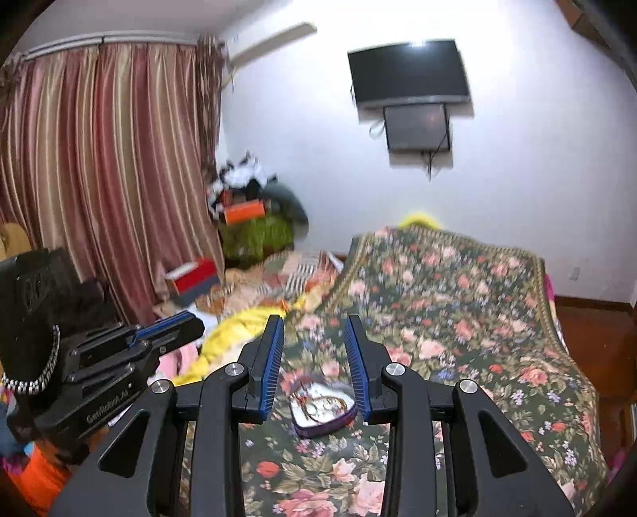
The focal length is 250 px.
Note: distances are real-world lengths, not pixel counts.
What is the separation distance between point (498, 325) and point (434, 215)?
1084 mm

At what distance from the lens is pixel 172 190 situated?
5.369ft

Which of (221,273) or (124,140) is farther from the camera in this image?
(221,273)

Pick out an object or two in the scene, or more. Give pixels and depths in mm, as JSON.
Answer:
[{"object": "floral bedspread", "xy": [458, 318], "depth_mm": 481}, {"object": "purple heart-shaped tin", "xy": [323, 412], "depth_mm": 301}]

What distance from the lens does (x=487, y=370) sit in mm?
291

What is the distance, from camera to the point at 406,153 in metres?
1.37

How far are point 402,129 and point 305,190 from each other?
0.89 m

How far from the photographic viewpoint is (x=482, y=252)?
2.366 ft

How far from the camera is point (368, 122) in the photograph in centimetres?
140.3

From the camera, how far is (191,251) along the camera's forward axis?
1798mm

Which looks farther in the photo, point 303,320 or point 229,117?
point 229,117

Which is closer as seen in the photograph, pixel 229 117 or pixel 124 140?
pixel 124 140

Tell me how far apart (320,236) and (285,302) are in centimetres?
106.0

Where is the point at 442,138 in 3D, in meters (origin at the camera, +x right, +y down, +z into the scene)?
(0.769, -0.721, 1.147)

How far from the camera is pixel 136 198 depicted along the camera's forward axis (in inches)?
55.85

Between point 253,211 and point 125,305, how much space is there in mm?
1157

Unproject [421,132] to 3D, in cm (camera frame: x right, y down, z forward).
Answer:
(65.5, -77.1, 120.0)

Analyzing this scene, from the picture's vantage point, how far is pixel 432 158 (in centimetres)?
129.0
